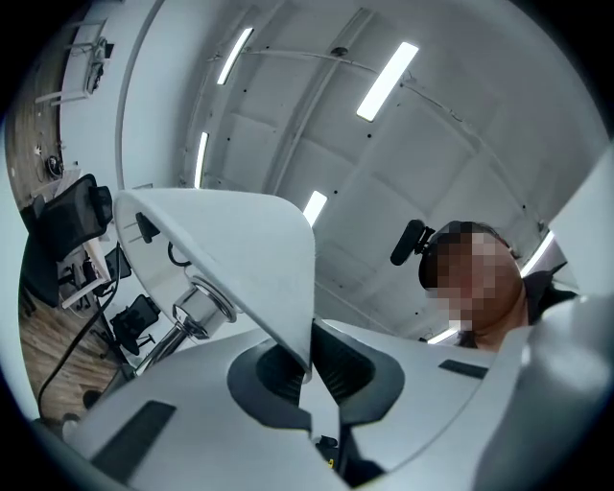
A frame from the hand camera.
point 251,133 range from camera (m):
2.37
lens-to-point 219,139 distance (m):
2.47
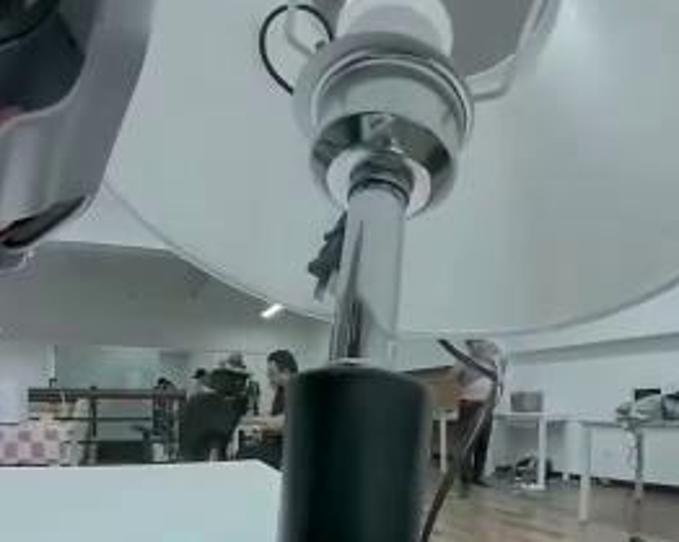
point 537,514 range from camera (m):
2.46
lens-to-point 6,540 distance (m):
0.27
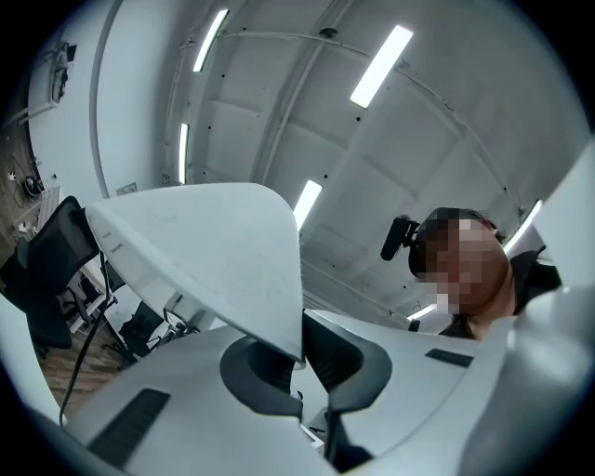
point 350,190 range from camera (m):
2.38
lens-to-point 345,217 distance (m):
2.69
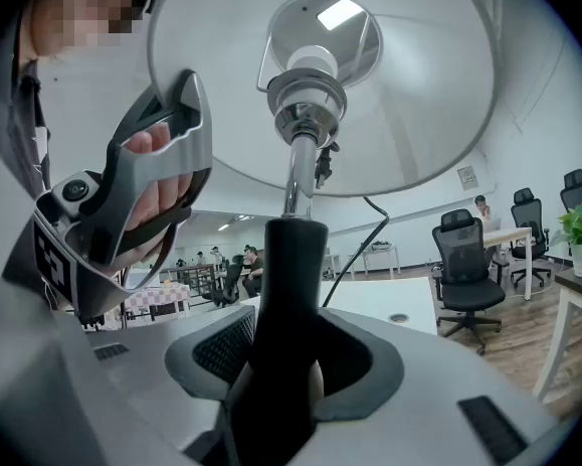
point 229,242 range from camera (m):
5.09
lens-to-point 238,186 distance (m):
4.05
